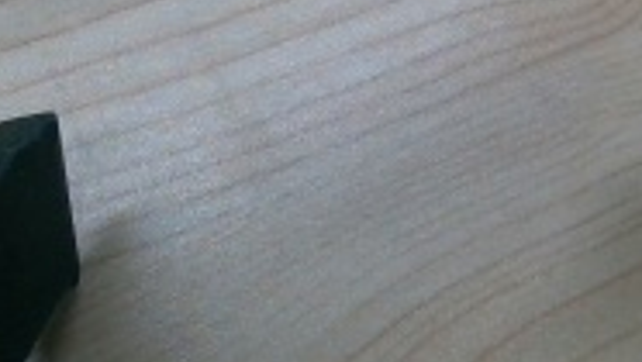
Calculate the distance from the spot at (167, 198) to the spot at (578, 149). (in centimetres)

5.9 centimetres

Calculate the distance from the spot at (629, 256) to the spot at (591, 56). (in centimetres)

3.2 centimetres

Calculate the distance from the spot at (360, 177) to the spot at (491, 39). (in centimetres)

3.1 centimetres

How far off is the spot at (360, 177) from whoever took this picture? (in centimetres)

10.7 centimetres

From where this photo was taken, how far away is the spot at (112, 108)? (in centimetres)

11.1 centimetres

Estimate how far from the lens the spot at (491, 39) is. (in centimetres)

11.5 centimetres

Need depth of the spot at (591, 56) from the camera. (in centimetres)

11.4 centimetres

